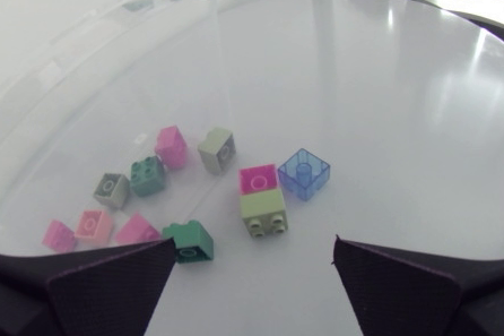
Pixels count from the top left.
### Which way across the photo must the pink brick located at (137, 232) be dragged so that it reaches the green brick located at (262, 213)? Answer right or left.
right

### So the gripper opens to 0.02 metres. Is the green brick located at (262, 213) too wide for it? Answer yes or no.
Yes.

